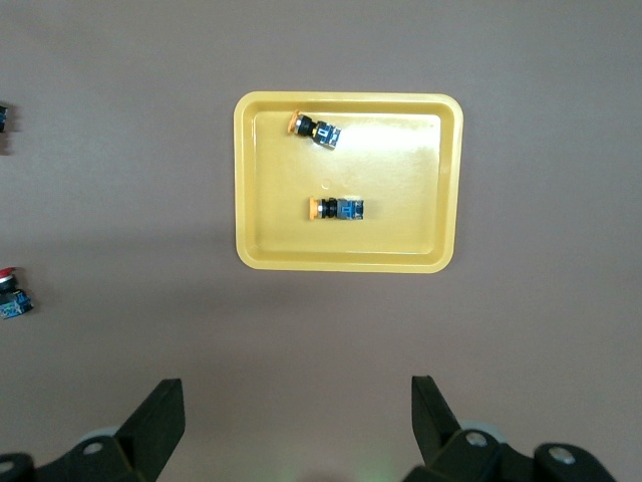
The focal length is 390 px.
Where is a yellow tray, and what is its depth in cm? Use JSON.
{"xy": [393, 160], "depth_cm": 59.5}
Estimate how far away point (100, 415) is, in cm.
68.8
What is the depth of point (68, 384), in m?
0.680
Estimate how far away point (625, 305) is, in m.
0.621
